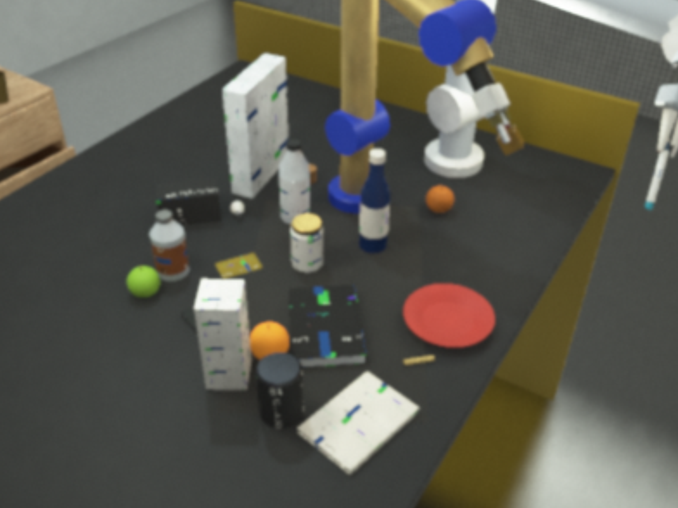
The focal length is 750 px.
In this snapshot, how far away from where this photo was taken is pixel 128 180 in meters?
1.805

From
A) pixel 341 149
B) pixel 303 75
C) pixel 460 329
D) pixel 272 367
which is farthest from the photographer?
pixel 303 75

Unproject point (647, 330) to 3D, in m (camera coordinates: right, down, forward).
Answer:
(1.100, 0.274, 2.672)

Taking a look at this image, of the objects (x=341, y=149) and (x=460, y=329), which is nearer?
(x=460, y=329)

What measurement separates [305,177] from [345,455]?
64.7 centimetres

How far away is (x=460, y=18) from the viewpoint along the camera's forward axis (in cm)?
129.2

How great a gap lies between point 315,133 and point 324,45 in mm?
318

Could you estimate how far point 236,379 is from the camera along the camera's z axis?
1284mm

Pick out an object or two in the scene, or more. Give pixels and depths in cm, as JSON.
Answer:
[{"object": "plate", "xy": [448, 315], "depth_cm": 144.7}, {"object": "can", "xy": [279, 389], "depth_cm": 117.4}, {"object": "bottle", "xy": [374, 206], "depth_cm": 152.0}]

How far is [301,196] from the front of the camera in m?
1.631

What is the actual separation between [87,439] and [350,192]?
786 mm

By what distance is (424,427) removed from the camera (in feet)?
4.082

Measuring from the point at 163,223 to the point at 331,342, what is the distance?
40.4 centimetres

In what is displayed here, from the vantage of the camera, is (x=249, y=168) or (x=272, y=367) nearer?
(x=272, y=367)

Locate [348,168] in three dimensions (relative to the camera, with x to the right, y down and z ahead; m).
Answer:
(0.021, -0.191, 1.665)

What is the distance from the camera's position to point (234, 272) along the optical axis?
5.066ft

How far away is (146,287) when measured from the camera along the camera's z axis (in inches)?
57.05

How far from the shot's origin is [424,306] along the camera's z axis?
57.55 inches
